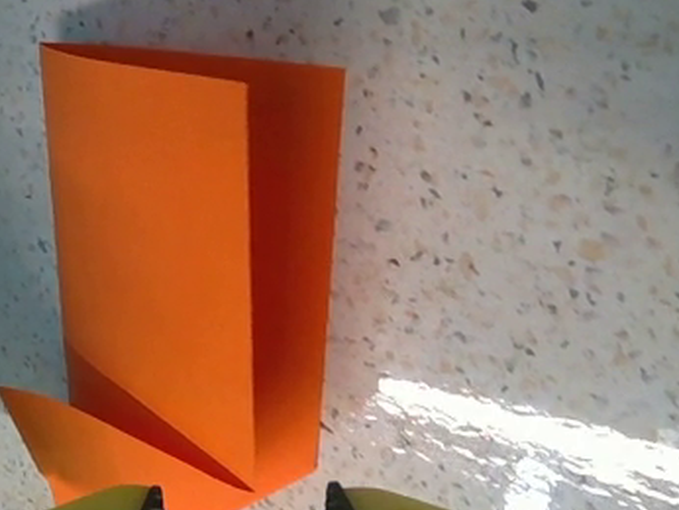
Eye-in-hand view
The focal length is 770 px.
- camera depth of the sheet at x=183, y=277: 0.171 m
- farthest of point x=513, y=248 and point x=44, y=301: Point x=44, y=301
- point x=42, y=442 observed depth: 0.226 m
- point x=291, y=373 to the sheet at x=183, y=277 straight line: 0.033 m
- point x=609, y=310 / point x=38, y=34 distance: 0.167 m
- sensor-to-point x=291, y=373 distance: 0.177 m
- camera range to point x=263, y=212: 0.157 m
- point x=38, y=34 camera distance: 0.212 m
